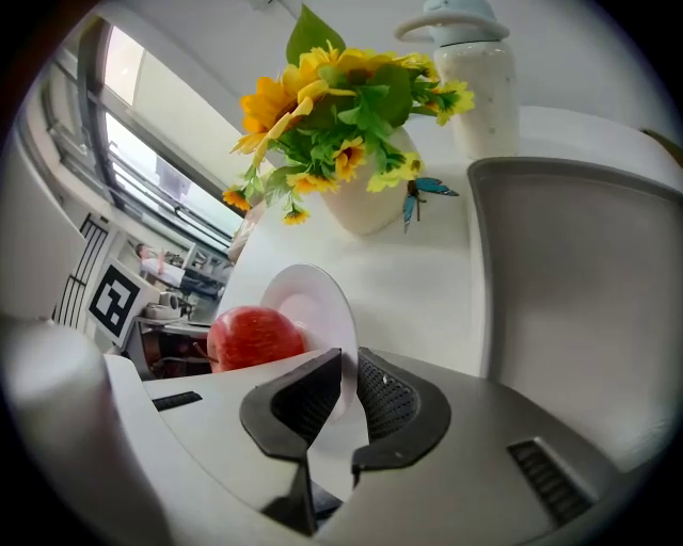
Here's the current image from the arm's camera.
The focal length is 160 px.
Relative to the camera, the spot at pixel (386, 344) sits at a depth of 0.118 m.
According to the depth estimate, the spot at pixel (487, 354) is 0.061 m from the camera.
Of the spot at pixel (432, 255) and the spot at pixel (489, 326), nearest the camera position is the spot at pixel (489, 326).
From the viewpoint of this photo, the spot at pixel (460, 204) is 0.132 m away.
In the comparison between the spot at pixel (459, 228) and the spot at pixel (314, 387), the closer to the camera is the spot at pixel (314, 387).
